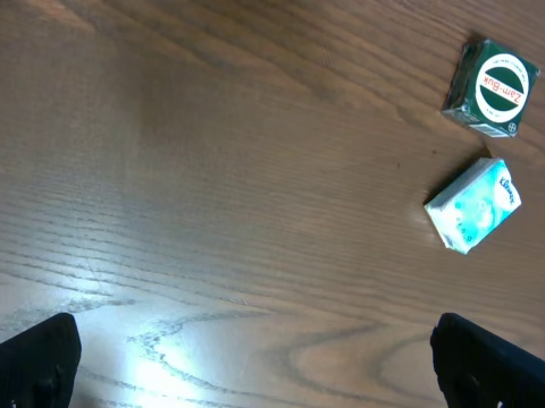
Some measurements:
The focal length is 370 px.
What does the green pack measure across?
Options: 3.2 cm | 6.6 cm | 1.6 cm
6.6 cm

